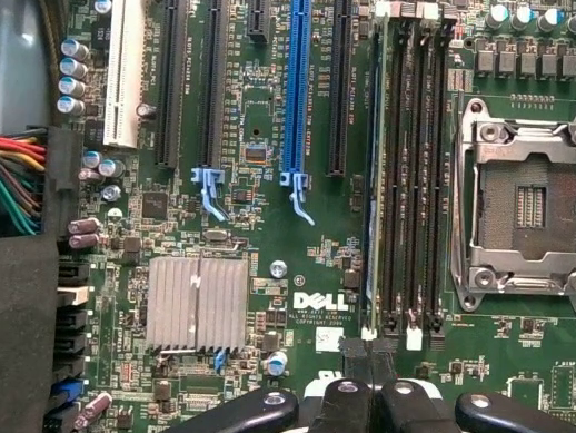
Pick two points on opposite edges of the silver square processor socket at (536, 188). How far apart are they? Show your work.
True size ≈ 8.3 cm
Opposite edges: (533, 294), (538, 122)
Size in the image = √((538 − 533)² + (294 − 122)²) = 172 px
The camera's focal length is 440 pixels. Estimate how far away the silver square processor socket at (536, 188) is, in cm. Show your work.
Depth = focal length × true size / size in the image = 440 × 8.3 / 172 = 21.2 cm
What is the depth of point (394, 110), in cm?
21.4
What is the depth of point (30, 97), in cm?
20.0
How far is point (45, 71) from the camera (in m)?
0.208
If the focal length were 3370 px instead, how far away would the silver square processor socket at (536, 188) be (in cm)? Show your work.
Depth = focal length × true size / size in the image = 3370 × 8.3 / 172 = 162.6 cm
